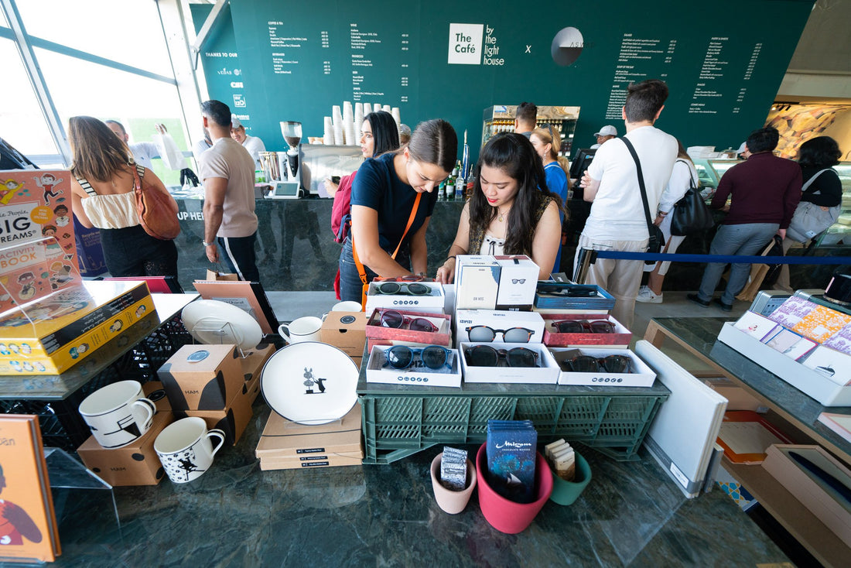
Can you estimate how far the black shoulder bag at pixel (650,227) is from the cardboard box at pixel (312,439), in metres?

1.69 metres

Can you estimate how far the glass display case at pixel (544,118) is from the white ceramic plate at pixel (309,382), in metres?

3.58 metres

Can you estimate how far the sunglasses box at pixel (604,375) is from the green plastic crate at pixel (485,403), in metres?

0.23 metres

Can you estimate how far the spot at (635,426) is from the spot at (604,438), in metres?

0.07 metres

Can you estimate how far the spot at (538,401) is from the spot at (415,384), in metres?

0.24 metres

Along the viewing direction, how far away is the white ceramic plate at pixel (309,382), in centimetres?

84 centimetres

